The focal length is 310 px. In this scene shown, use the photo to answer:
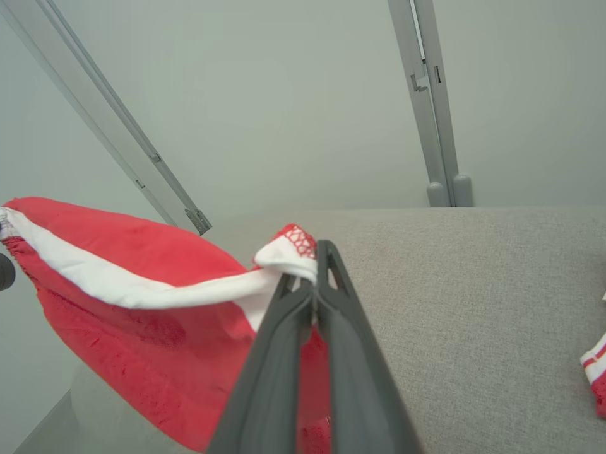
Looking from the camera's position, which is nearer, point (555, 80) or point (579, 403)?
point (579, 403)

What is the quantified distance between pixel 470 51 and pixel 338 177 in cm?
40.7

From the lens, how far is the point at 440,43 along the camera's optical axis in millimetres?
560

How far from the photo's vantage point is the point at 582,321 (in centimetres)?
25.7

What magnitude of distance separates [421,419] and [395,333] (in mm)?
85

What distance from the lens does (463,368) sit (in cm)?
27.4

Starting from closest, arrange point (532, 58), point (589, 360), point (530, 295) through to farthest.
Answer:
point (589, 360) < point (530, 295) < point (532, 58)

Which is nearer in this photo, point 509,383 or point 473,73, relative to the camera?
point 509,383

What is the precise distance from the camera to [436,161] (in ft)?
2.30

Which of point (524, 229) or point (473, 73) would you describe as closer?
point (524, 229)

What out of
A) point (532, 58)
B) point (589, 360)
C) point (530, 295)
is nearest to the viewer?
point (589, 360)

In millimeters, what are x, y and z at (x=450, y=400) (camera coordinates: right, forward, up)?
(125, 259, -146)

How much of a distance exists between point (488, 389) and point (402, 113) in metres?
0.56

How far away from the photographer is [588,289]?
0.28m

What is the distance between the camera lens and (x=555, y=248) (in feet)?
1.06

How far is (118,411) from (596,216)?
673 millimetres

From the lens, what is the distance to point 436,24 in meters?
0.54

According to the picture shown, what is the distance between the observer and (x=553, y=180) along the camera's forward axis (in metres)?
0.61

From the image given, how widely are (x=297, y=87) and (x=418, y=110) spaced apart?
284mm

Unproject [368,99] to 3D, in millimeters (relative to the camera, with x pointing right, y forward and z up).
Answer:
(144, 680, 280)

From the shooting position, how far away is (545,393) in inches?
9.17

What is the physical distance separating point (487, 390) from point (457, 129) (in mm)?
544

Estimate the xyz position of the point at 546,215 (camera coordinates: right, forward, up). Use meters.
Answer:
(0.293, 0.366, 0.014)
